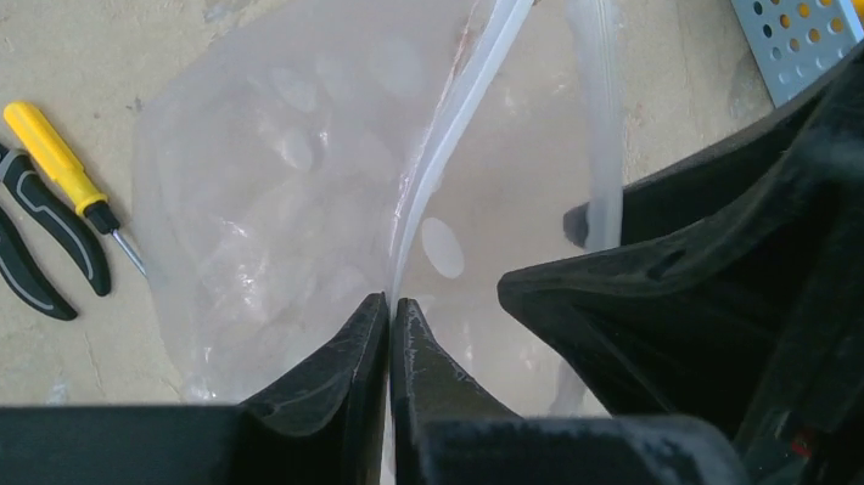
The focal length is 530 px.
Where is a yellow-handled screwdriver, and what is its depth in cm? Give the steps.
Location: (52, 154)
Endpoints: (12, 103), (145, 273)
Span in pixels = √((145 - 12)² + (273 - 103)²) = 216 px
Physical span ≈ 13.0 cm
Distance = focal length × physical span / span in pixels = 530 × 13.0 / 216 = 31.9 cm
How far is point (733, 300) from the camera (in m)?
0.094
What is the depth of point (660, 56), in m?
0.338
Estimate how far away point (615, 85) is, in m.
0.337
